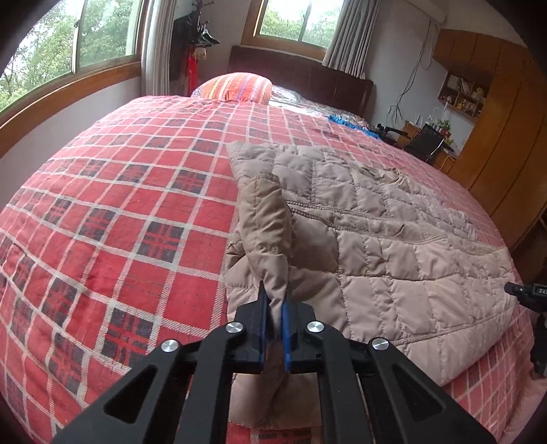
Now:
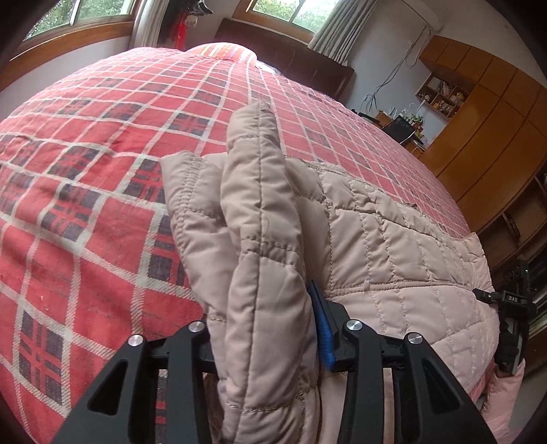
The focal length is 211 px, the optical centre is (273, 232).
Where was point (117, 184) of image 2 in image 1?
[95, 340]
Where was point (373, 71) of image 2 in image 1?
[391, 80]
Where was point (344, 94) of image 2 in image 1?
[367, 109]
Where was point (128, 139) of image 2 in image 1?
[98, 274]
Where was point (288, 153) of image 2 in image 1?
hidden
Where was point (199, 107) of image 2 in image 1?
[175, 204]
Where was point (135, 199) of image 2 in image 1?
[111, 361]
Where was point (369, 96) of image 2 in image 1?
[393, 107]
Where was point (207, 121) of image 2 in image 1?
[180, 231]
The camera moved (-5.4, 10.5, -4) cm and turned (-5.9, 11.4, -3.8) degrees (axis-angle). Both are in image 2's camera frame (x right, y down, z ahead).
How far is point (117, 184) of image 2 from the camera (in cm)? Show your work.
Match in image 1: (95, 340)
Lens distortion: too large to triangulate
Estimated depth: about 12.4 cm
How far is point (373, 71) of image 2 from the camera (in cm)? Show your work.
Match in image 1: (391, 80)
Lens distortion: too large to triangulate
Estimated depth: about 202.5 cm
